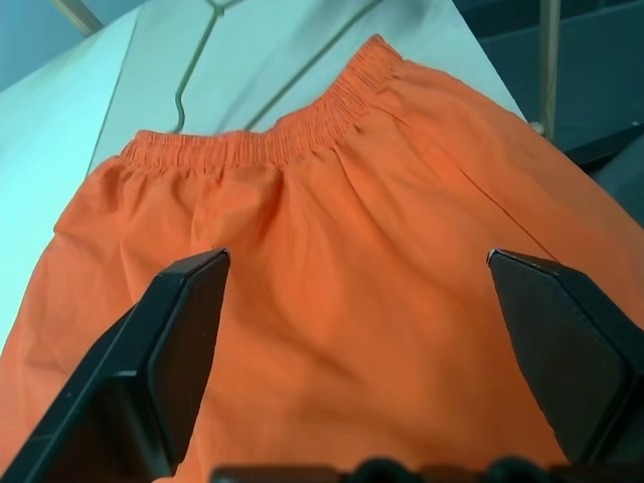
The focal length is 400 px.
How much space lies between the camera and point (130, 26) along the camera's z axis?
0.59 m

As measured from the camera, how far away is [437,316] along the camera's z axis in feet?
0.54

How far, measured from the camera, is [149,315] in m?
0.07

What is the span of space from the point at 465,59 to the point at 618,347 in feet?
0.81

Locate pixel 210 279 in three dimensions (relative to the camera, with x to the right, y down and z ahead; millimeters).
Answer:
(-25, 8, 91)

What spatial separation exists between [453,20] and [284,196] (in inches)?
7.31

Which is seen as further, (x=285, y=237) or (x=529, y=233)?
(x=285, y=237)

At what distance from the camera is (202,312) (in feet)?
0.28

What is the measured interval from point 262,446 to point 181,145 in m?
0.22

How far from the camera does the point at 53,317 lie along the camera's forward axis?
0.873 ft

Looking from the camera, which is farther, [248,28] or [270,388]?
[248,28]

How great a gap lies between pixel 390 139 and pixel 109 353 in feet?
0.58

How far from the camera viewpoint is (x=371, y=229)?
19.8 cm

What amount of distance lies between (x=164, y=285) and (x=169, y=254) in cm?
18.5

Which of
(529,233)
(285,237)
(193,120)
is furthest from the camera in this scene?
(193,120)

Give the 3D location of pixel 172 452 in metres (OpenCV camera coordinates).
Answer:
(-0.026, 0.037, 0.070)

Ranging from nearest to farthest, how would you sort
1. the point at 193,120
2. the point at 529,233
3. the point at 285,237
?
the point at 529,233 → the point at 285,237 → the point at 193,120

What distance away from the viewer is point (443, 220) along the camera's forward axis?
0.17 m

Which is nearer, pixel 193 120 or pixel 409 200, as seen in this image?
pixel 409 200

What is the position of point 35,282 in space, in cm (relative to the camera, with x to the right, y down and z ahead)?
(-20.7, 2.8, 28.6)

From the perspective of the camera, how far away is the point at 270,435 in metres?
0.16

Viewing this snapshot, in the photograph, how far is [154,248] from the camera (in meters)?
0.26

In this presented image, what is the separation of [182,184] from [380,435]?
21.3 cm
